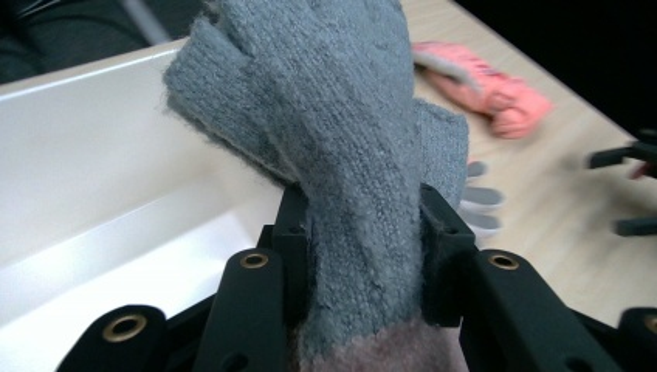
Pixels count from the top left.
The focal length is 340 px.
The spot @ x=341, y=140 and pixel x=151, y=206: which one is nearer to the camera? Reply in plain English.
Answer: Of the spot @ x=341, y=140 and pixel x=151, y=206, the shallower in depth is the spot @ x=341, y=140.
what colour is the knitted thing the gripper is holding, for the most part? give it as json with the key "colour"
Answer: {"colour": "grey"}
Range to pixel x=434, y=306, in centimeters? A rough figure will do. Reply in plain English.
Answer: Looking through the camera, pixel x=434, y=306 is about 8 cm away.
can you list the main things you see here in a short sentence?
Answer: there's a knitted item held in a black gripper, a white bin, a bunched-up pinkish fabric item and a light wooden table.
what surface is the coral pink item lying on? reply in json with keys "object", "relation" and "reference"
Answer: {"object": "coral pink item", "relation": "on", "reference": "light wooden table"}
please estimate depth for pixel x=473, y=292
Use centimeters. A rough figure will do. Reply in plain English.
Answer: Relative to the camera, pixel x=473, y=292 sits at a depth of 7 cm.
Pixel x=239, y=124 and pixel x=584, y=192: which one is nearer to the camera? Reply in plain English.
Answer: When pixel x=239, y=124 and pixel x=584, y=192 are compared by distance to the camera, the closer is pixel x=239, y=124.
